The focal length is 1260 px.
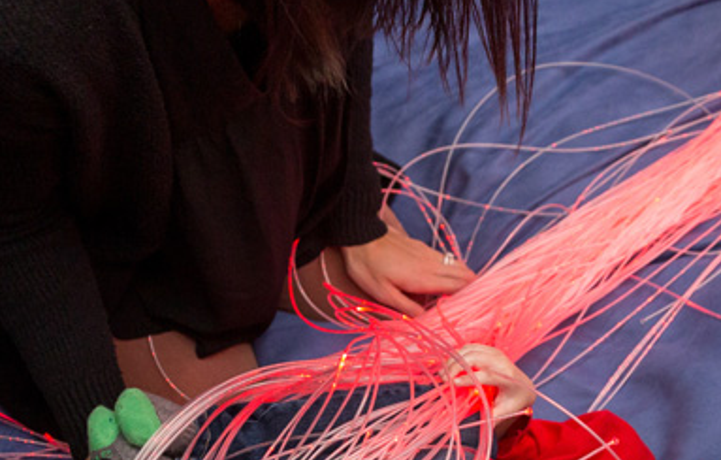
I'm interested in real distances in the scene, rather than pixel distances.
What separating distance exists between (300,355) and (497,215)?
0.39 meters

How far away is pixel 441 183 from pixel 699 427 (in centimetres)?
59

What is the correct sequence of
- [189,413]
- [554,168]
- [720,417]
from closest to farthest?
[189,413] < [720,417] < [554,168]

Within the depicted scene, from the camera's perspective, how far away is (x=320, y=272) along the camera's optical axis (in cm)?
177

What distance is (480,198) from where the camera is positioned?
1926 millimetres

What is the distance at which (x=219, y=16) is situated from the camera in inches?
51.1

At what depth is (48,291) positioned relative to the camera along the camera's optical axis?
4.32ft

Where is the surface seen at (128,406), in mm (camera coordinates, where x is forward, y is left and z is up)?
(1307, 236, -180)

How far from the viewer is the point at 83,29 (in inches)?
45.8

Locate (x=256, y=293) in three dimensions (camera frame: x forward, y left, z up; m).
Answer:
(1.58, 0.13, -0.08)

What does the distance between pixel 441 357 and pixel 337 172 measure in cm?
33

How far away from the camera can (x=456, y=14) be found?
54.0 inches

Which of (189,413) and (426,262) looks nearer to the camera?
(189,413)

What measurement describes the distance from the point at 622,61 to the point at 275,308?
2.55 ft

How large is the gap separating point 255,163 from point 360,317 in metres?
0.38

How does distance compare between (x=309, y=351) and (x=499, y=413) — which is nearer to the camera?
(x=499, y=413)

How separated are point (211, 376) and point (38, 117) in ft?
1.81

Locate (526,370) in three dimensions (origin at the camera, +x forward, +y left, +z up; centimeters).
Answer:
(172, -23, -19)

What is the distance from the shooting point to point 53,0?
1138 millimetres

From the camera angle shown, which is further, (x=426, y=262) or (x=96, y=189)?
(x=426, y=262)

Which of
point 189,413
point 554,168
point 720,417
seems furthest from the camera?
point 554,168

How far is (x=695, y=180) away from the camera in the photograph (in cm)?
180

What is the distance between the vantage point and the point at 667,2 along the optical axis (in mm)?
2156
